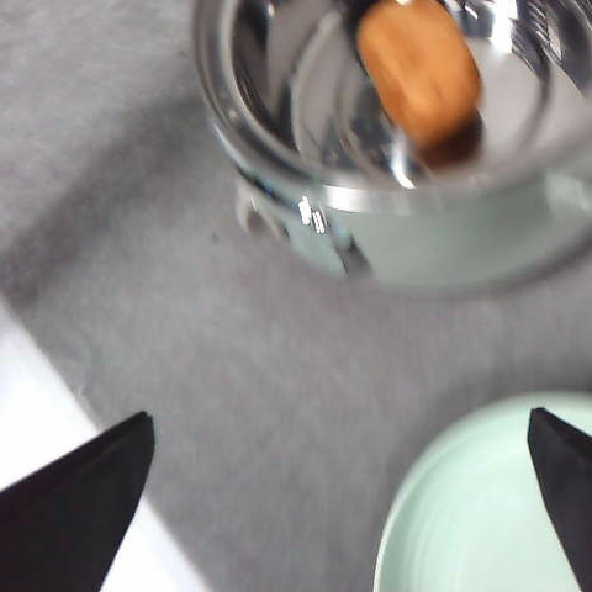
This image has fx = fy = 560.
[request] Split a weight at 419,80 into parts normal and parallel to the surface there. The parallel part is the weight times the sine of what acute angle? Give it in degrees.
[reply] Approx. 17 degrees.
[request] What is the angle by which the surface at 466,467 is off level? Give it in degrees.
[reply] Approx. 28 degrees.
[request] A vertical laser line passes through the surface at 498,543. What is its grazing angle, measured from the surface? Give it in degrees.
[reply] Approx. 86 degrees.
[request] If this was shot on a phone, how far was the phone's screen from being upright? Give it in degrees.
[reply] Approx. 63 degrees.
